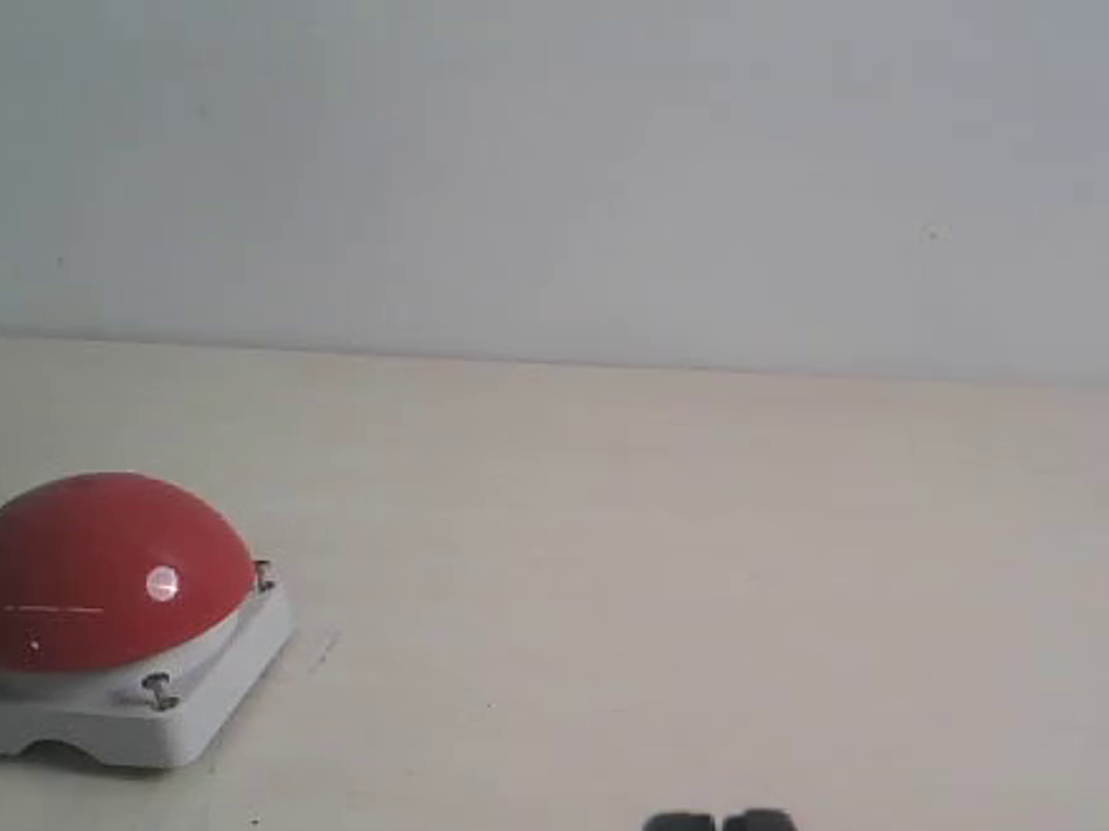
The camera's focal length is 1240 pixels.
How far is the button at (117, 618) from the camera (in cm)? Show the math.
True span ≈ 9.4 cm
Edges: (104, 763), (131, 474)
Span in pixels = √((131 − 104)² + (763 − 474)²) = 290 px
Distance = focal length × true span / span in pixels = 1240 × 9.4 / 290 = 40.2 cm
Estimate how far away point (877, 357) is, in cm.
68.8
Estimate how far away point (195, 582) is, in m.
0.399
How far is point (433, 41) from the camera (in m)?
0.608
